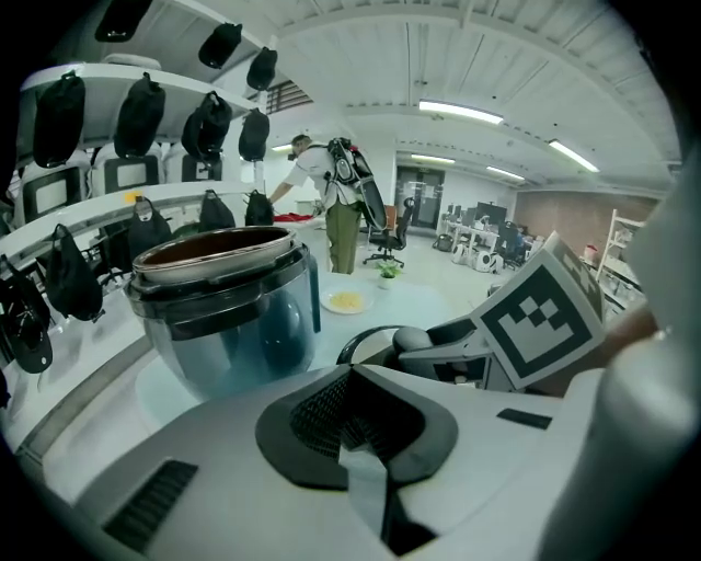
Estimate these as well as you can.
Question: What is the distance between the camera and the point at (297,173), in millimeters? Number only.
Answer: 1162

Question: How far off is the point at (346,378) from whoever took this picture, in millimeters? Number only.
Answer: 94

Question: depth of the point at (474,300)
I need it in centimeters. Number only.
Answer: 180.4

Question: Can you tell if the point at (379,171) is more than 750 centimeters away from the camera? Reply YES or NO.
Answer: NO

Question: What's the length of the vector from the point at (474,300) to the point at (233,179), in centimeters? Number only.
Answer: 263.0

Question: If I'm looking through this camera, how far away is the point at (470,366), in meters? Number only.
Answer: 0.115

